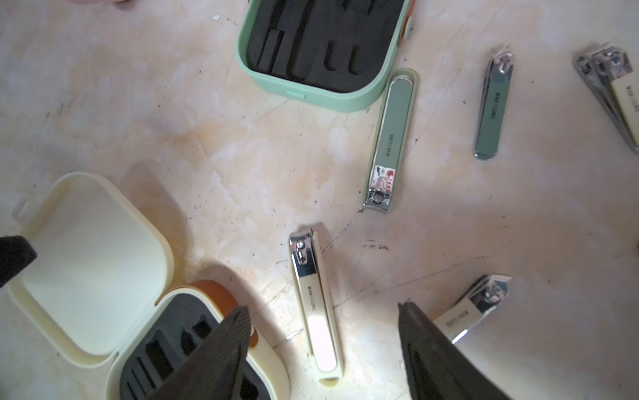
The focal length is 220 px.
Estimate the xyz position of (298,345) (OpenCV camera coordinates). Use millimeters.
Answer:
(-13, 88, 144)

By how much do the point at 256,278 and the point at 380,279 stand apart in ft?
0.27

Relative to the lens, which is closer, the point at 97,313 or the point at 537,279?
the point at 537,279

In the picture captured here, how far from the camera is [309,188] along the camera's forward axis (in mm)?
154

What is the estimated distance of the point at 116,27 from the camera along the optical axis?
0.700 feet

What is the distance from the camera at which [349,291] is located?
14.2 cm

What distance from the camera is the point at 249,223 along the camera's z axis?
0.527 ft

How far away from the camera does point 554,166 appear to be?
12.5 cm

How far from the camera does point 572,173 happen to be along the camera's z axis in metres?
0.12

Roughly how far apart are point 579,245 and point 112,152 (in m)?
0.34

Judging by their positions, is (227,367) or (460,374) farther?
(227,367)

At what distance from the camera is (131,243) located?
0.18 metres

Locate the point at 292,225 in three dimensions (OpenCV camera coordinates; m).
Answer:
(-0.018, 0.017, 0.154)

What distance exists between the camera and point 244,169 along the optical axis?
0.545ft

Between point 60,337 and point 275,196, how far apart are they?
0.22 meters

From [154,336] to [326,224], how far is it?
0.450ft

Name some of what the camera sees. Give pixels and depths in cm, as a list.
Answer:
- cream clipper (316, 312): 14.1 cm

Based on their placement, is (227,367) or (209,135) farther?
(209,135)
